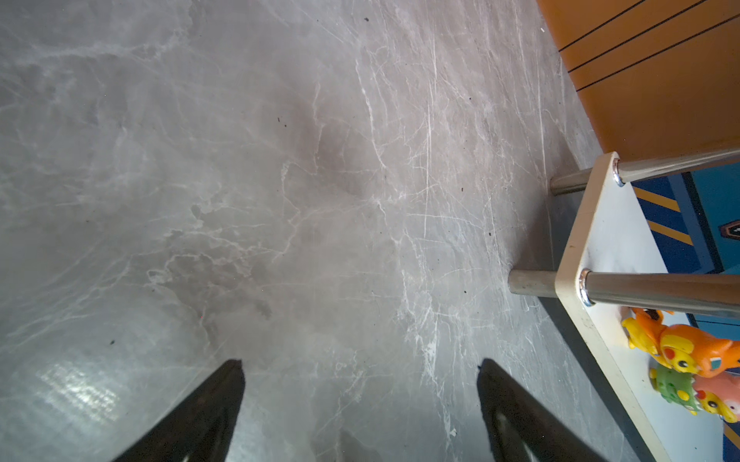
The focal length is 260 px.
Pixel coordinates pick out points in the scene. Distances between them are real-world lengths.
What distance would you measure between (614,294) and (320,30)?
0.992 ft

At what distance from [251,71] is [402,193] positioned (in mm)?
137

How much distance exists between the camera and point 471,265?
254 millimetres

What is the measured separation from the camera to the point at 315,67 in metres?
0.192

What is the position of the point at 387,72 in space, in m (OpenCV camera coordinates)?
(0.023, -0.125, 0.226)

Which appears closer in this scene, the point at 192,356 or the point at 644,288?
the point at 192,356

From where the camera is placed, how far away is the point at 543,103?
0.363 m

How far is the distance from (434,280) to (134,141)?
223 mm

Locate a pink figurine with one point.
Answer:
(717,392)

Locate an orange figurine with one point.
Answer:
(680, 343)

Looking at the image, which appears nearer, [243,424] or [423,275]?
[243,424]

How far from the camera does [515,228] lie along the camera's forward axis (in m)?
0.298

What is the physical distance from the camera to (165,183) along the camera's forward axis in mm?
140

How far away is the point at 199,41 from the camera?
15.6cm

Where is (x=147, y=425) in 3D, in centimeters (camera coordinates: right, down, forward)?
(-10.4, 9.1, 12.7)

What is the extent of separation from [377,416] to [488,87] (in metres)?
0.330

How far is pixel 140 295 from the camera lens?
0.130 metres

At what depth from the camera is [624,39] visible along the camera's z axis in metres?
0.384

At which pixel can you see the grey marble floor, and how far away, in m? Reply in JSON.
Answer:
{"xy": [320, 180], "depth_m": 0.185}

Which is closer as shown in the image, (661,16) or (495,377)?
(495,377)
